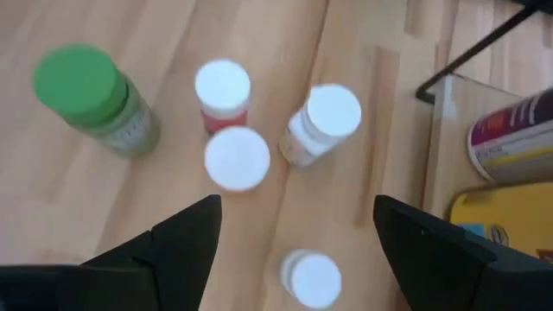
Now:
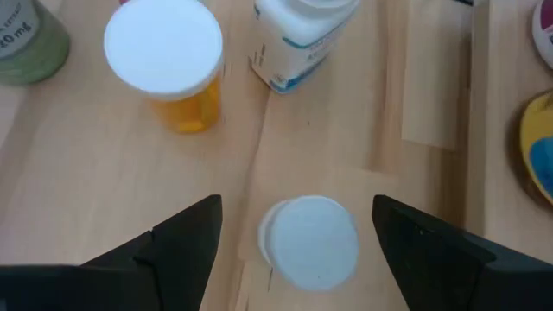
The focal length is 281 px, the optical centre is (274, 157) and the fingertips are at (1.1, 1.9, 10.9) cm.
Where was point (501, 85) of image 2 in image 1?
[444, 179]
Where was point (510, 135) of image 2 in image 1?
[445, 216]
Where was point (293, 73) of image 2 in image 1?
[306, 163]
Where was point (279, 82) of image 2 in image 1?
[297, 164]
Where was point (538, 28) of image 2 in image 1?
[470, 145]
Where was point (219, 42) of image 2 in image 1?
[268, 157]
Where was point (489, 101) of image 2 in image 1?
[434, 190]
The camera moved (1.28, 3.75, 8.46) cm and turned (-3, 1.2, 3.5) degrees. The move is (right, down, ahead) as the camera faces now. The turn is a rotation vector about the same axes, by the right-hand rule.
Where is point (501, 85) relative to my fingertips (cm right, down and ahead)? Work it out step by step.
In image 1: (444, 179)
Lens distortion: small
Corrected for the turn = (444, 179) rotated by (3, -1.2, -3.5) degrees = (436, 154)
Disparity in y = 154 - 85 = 69 px
Pixels from centre = 154 - 157 = -3 px
Depth = (focal length · move down - pixels from centre · move ahead) / disparity = (281 · 3.75 - (-3) · 8.46) / 69 = (1053.75 - (-25.38)) / 69 = 1079.13 / 69 = 15.6 cm
Right of the camera ≈ 12.8 cm
Down from the camera ≈ -4.1 cm
Offset = (right, down, depth) - fingertips = (12.8, -4.1, 15.6) - (1.1, 1.9, 10.9) = (11.7, -6.0, 4.7) cm
If I closed now, would that point be between the fingertips? no
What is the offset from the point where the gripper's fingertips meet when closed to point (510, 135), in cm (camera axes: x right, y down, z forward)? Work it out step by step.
In image 1: (445, 216)
Lens distortion: small
Corrected for the turn = (445, 216) rotated by (3, -1.2, -3.5) degrees = (438, 190)
Disparity in x = 438 - 510 = -72 px
Pixels from centre = 438 - 274 = 164 px
Depth = (focal length · move right - pixels from centre · move ahead) / disparity = (281 · 1.28 - 164 · 8.46) / (-72) = (359.68 - 1387.44) / (-72) = -1027.76 / (-72) = 14.3 cm
Right of the camera ≈ 12.2 cm
Down from the camera ≈ -1.1 cm
Offset = (right, down, depth) - fingertips = (12.2, -1.1, 14.3) - (1.1, 1.9, 10.9) = (11.1, -3.0, 3.4) cm
If I closed now, would that point be between the fingertips? no
